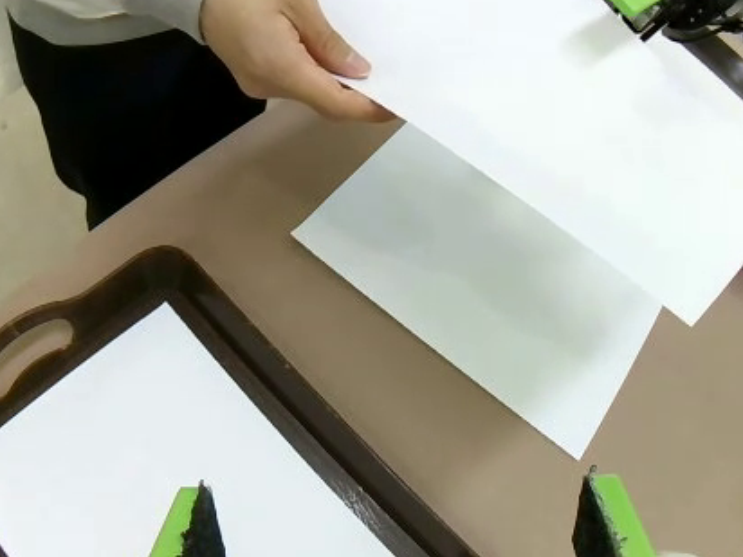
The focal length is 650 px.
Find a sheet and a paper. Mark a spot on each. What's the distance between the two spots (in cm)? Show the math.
Sheet: at (493, 47), depth ≈ 40.2 cm
Paper: at (523, 309), depth ≈ 54.3 cm
Offset across the image ≈ 17.9 cm
Depth offset = 54.3 - 40.2 = 14.1 cm
Distance = √(offset across the image² + depth offset²) = √(17.9² + 14.1²) = 22.8 cm
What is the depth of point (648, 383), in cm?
53.9
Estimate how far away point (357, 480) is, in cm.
45.2
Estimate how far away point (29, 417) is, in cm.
42.1
